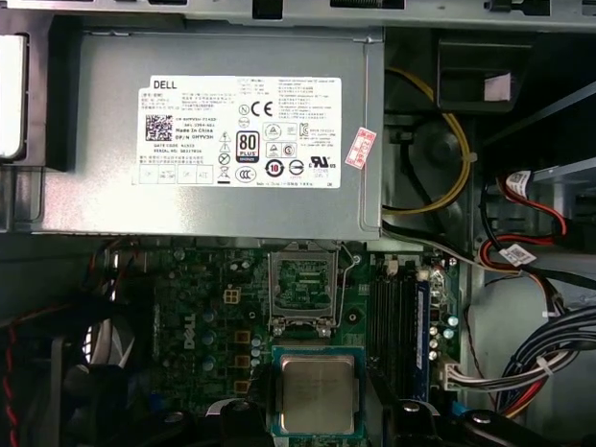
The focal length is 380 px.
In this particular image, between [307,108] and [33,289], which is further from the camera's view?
[33,289]

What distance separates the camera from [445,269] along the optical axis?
0.285 metres

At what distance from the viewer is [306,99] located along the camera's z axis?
0.478 ft

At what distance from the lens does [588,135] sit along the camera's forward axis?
0.186 meters

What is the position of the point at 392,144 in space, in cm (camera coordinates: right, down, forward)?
(7.4, -6.2, 30.0)

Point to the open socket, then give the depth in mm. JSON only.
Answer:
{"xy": [301, 284], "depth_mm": 284}

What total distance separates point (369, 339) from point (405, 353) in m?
0.027

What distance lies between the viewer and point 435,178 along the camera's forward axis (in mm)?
299

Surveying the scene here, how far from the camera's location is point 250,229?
0.144 meters

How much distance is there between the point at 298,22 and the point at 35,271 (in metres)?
0.158

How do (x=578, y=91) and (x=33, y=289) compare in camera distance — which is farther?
(x=578, y=91)

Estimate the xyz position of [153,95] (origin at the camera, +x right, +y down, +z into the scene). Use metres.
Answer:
(-0.055, -0.049, 0.145)

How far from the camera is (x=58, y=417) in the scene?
0.139m

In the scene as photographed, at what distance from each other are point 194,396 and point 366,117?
0.241 meters

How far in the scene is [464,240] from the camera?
0.971ft

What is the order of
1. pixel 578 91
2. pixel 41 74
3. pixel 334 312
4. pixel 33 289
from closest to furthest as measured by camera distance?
pixel 41 74 → pixel 33 289 → pixel 578 91 → pixel 334 312

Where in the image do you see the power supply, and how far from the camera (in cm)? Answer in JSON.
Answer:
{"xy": [211, 139], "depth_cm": 14.5}

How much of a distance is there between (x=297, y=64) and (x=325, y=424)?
5.64 inches

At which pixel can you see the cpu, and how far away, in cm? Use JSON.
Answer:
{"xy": [318, 392], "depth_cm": 15.2}

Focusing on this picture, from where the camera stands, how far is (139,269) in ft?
0.834
